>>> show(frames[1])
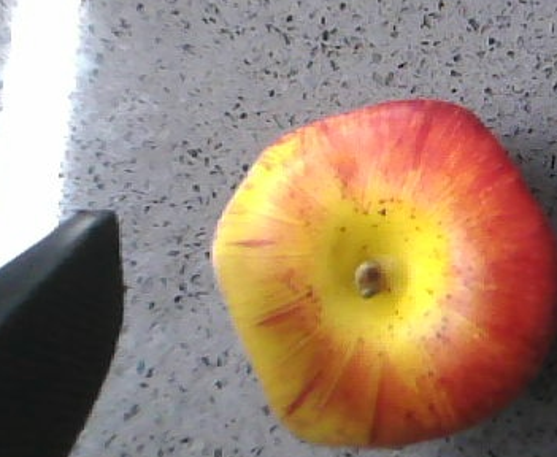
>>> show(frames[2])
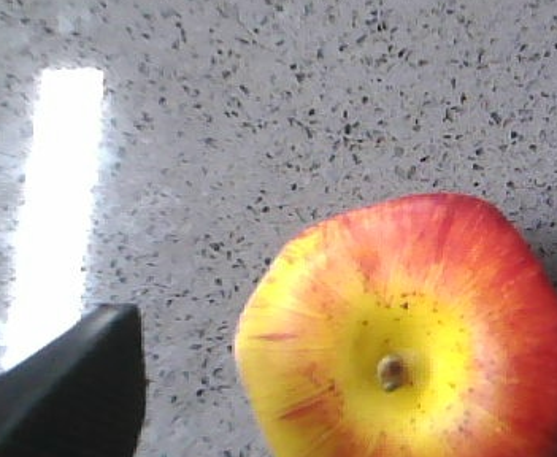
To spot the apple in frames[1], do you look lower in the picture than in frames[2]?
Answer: no
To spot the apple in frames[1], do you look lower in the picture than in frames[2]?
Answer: no
